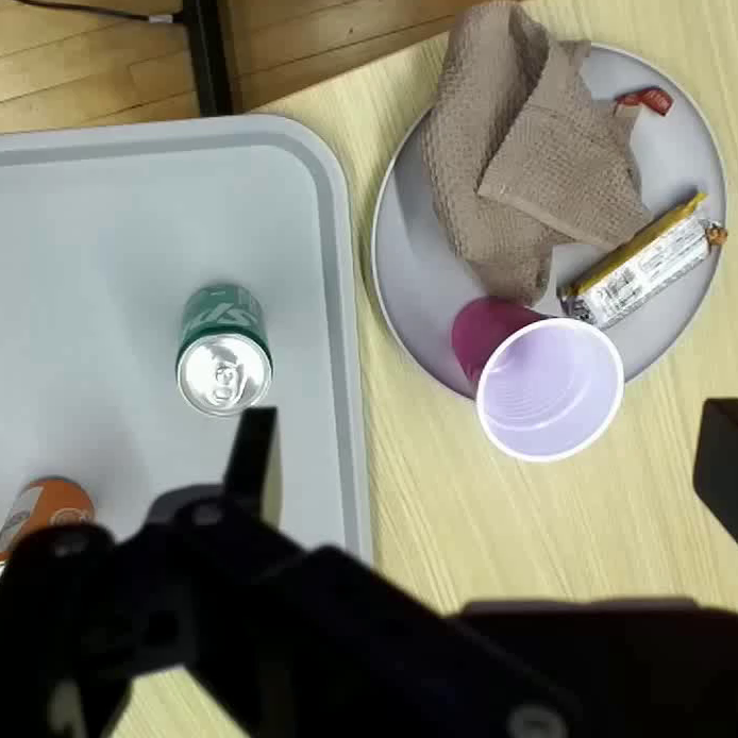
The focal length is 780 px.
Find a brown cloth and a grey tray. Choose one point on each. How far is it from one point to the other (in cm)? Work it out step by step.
Brown cloth: pixel (532, 167), depth ≈ 47.9 cm
Grey tray: pixel (50, 234), depth ≈ 51.1 cm
Offset in the image plane ≈ 31.1 cm
Depth offset = 51.1 - 47.9 = 3.2 cm
Straight-line distance = √(offset in the image plane² + depth offset²) = √(31.1² + 3.2²) = 31.3 cm
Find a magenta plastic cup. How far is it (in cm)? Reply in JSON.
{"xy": [541, 364], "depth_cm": 54.1}
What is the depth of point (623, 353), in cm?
59.9
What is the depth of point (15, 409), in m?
0.543
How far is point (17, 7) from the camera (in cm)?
110.8
